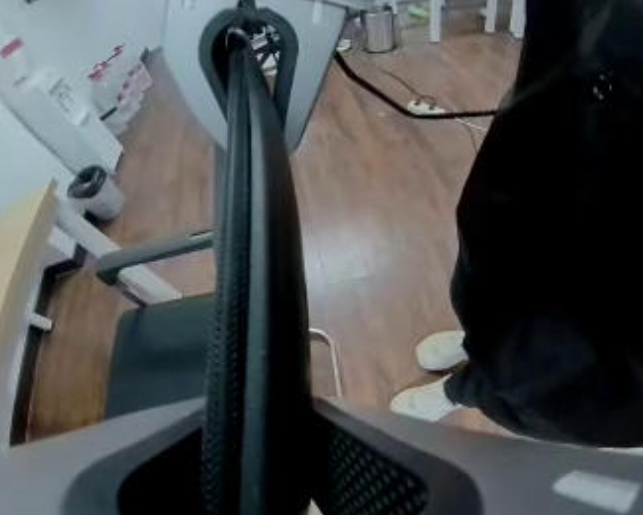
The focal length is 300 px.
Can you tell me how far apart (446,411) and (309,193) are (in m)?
1.047

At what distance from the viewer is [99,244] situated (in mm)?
772

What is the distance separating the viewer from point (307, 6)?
11.9cm

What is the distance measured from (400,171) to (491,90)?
91.1 centimetres

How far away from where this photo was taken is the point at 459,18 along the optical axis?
6.958 ft

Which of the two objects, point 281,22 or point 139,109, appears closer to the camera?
point 281,22

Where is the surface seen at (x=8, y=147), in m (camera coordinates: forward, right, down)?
(0.978, -1.620, -0.589)

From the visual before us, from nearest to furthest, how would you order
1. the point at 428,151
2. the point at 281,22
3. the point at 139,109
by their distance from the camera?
the point at 281,22, the point at 428,151, the point at 139,109

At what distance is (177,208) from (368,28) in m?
1.866

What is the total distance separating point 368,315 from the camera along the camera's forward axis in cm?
108.1

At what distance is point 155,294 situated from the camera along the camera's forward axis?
1074 millimetres

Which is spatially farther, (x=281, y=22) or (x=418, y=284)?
(x=418, y=284)

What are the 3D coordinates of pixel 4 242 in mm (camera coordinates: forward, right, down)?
(486, -780, -32)

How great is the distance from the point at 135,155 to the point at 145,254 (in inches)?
72.65

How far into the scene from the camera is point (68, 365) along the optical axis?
1142 millimetres

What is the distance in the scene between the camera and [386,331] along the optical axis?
1.045 m

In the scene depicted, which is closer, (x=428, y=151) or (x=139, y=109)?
(x=428, y=151)

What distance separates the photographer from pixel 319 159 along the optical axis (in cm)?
149.9

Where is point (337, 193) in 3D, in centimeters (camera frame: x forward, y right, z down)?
(137.0, 7.7, -29.8)

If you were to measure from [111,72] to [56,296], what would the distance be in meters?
2.136

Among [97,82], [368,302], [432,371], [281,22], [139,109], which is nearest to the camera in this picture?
[281,22]

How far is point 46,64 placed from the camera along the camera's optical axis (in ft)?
4.100

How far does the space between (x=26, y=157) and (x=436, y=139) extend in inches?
87.96
